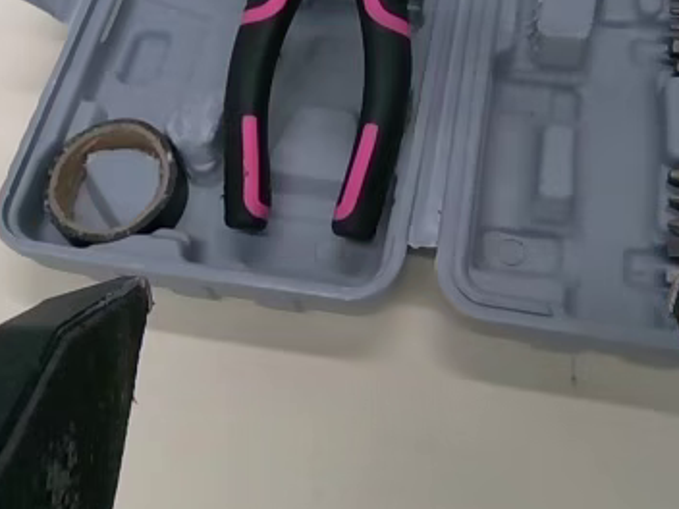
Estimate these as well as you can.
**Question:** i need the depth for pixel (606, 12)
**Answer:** Roughly 23.9 cm from the viewpoint.

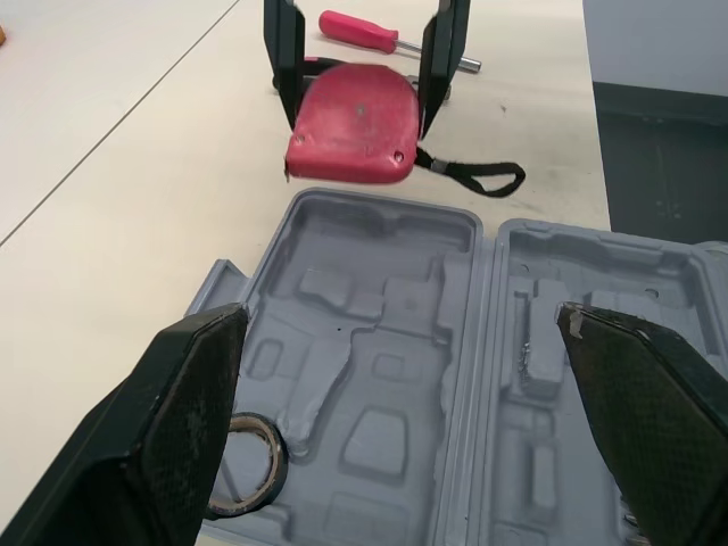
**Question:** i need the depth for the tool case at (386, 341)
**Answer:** Roughly 23.4 cm from the viewpoint.

